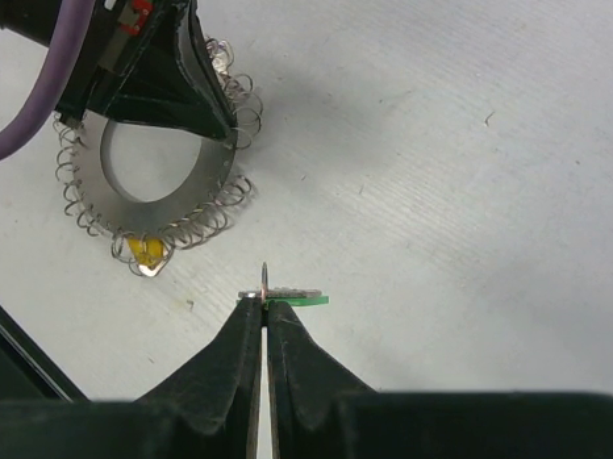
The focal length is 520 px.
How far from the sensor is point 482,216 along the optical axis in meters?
0.311

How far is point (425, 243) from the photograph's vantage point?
0.317m

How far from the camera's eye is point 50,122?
0.406m

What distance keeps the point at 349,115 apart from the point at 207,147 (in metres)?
0.101

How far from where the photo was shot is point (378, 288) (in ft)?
1.053

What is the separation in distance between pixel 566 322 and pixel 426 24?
198 millimetres

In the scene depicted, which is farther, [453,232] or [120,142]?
[120,142]

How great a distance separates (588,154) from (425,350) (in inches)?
5.67

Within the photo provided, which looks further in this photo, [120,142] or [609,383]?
[120,142]

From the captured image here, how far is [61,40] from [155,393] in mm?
137

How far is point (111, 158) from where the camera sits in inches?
15.16

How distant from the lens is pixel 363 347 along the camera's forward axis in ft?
1.047

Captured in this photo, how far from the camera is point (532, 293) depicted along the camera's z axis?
0.980 feet

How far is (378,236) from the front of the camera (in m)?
0.325

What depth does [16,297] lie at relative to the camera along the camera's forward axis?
39.4cm

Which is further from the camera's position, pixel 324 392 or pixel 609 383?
pixel 609 383

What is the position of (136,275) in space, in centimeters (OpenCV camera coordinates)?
(-12.3, 3.3, 36.7)

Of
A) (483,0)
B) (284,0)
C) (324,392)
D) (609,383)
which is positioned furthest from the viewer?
(284,0)

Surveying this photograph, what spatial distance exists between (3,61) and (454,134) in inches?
14.66

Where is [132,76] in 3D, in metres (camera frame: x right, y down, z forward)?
(-0.091, -0.080, 0.267)

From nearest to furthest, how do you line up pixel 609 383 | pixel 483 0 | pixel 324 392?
pixel 324 392
pixel 609 383
pixel 483 0

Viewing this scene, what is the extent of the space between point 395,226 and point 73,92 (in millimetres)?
196

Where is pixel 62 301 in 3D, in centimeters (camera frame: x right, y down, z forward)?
(-18.6, 5.5, 38.1)
